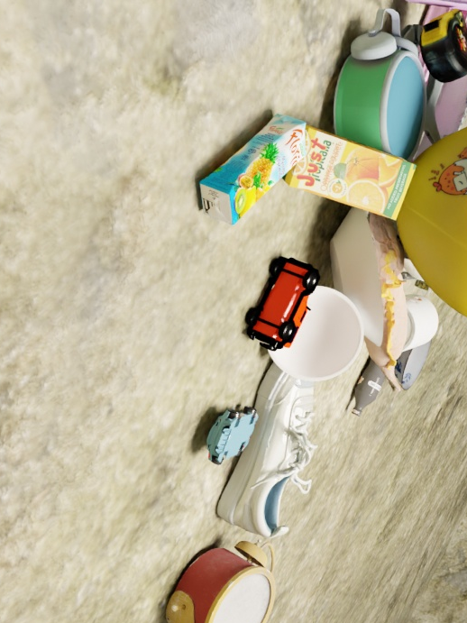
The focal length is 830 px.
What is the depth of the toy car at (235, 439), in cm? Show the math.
Endpoints: (249, 406), (213, 463)
True size ≈ 7.3 cm
Size in the image = √((249 - 213)² + (463 - 406)²) = 67 px
Distance from the camera = focal length · true size / size in the image = 830 · 7.3 / 67 = 90.4 cm
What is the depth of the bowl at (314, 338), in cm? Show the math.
Endpoints: (350, 300), (294, 378)
True size ≈ 11.0 cm
Size in the image = √((350 - 294)² + (378 - 300)²) = 96 px
Distance from the camera = focal length · true size / size in the image = 830 · 11.0 / 96 = 95.1 cm
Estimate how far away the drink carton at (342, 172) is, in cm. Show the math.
Endpoints: (292, 167), (401, 205)
True size ≈ 11.4 cm
Size in the image = √((401 - 292)² + (205 - 167)²) = 115 px
Distance from the camera = focal length · true size / size in the image = 830 · 11.4 / 115 = 82.3 cm
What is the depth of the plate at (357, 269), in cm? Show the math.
Endpoints: (353, 208), (367, 339)
True size ≈ 15.6 cm
Size in the image = √((367 - 353)² + (339 - 208)²) = 132 px
Distance from the camera = focal length · true size / size in the image = 830 · 15.6 / 132 = 98.1 cm
